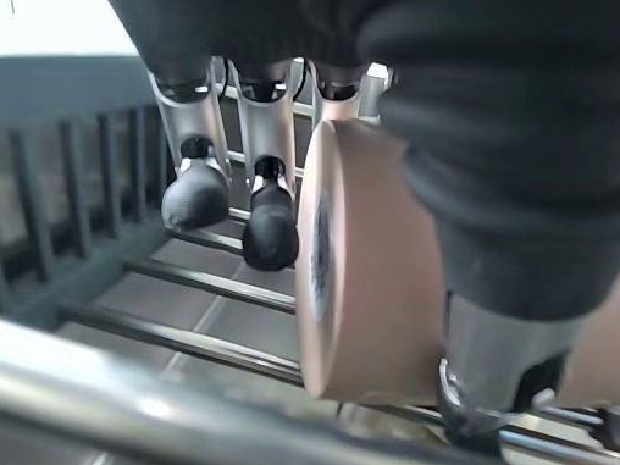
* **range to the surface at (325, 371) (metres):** 0.103
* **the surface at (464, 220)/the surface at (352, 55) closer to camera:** surface at (464, 220)
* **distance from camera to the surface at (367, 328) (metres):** 0.094
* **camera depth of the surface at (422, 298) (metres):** 0.091
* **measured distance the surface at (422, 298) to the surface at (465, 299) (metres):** 0.024
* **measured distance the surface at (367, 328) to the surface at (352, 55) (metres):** 0.064
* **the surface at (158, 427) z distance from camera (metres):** 0.053
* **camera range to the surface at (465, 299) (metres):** 0.068
